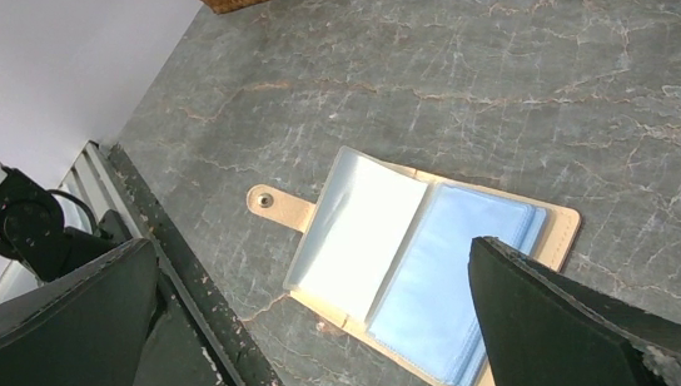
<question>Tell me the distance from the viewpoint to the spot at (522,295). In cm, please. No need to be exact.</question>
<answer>~11 cm</answer>
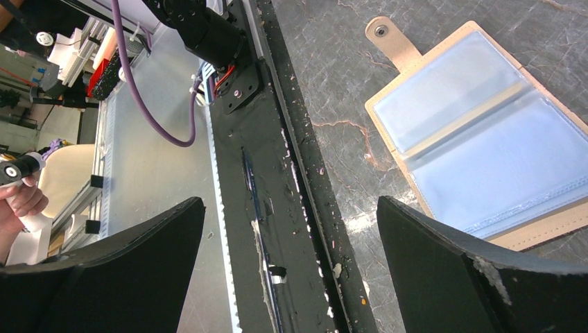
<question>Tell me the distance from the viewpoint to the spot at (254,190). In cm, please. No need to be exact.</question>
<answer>~34 cm</answer>
